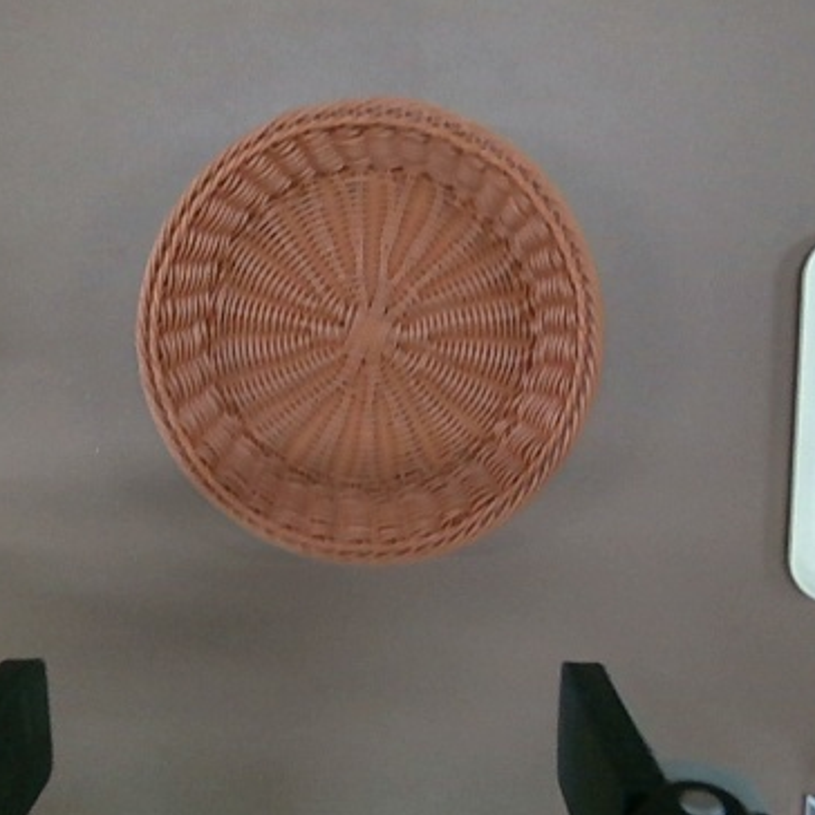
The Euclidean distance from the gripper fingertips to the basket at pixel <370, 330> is 435 millimeters.
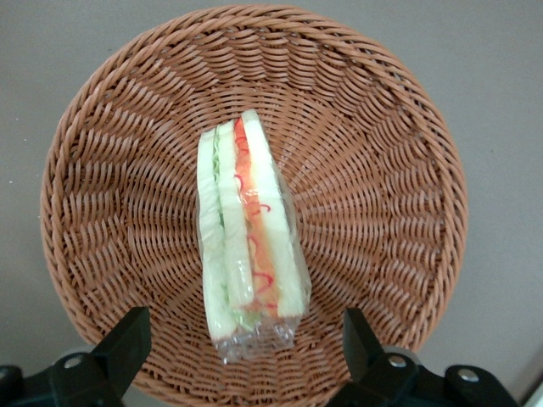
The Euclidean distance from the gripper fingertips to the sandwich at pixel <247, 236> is 38 millimeters.
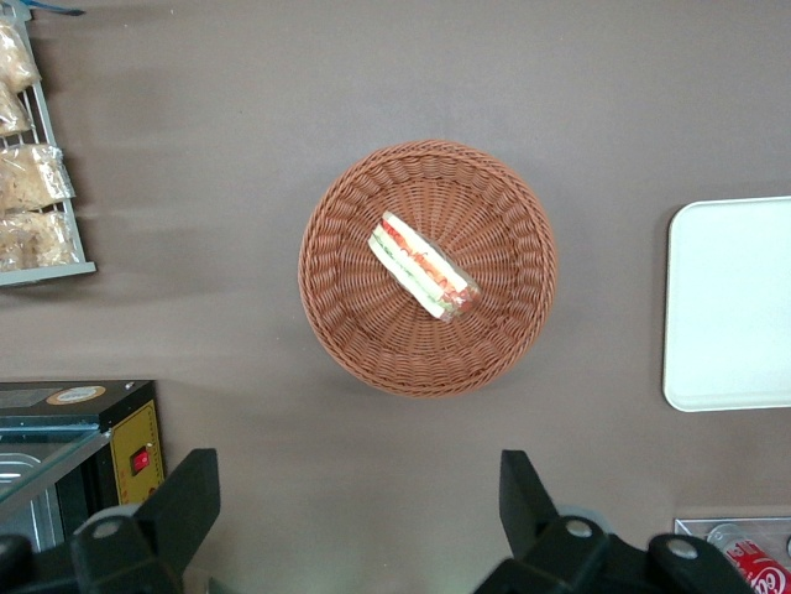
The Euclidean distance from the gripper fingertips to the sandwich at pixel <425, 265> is 349 millimeters.
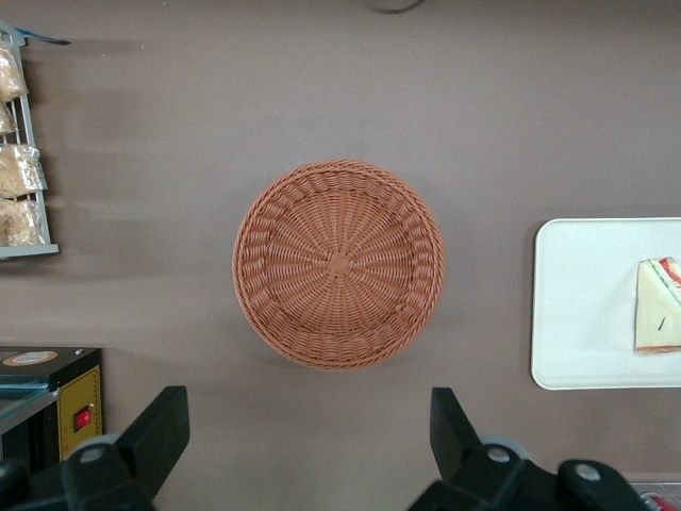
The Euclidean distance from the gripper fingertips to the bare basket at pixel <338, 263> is 450 millimeters.
